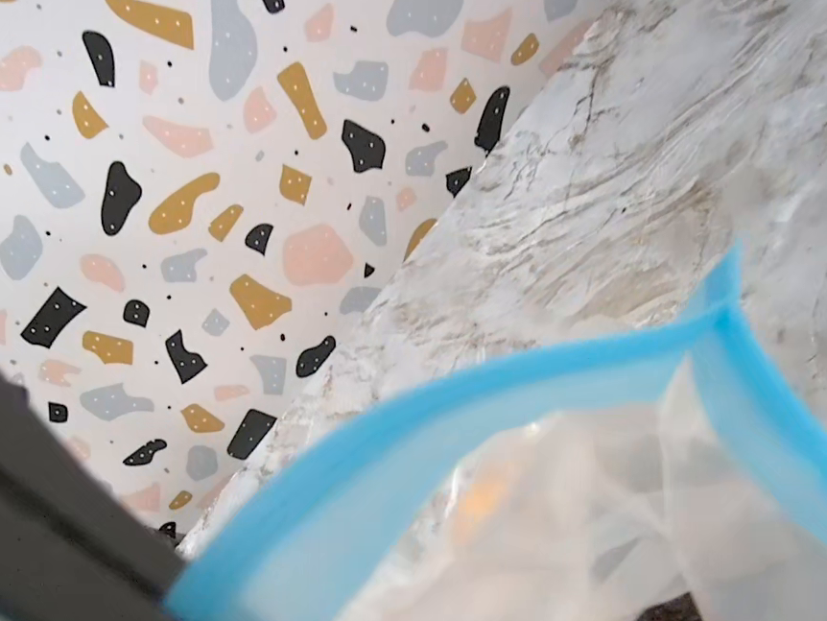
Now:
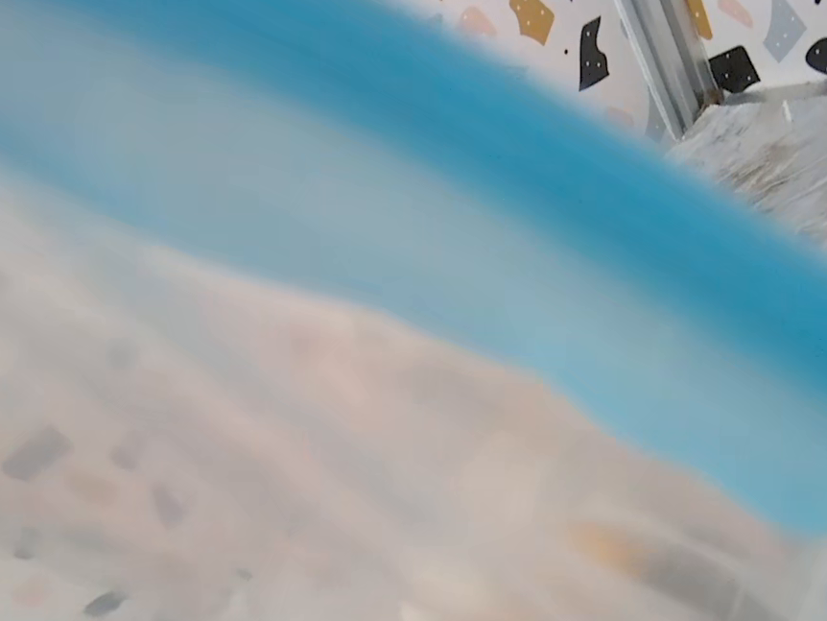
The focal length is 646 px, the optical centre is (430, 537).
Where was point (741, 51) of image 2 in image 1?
out of view
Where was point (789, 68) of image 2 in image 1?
out of view
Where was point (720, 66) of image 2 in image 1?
out of view
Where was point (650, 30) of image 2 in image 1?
out of view
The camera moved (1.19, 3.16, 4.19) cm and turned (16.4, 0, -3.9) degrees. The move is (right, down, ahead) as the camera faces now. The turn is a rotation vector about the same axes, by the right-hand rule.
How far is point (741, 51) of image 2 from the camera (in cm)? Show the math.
In image 1: out of view, so can't triangulate
Depth by eye ~ 50.0 cm
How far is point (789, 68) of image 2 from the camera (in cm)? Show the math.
In image 1: out of view, so can't triangulate
Depth by eye ~ 47.9 cm
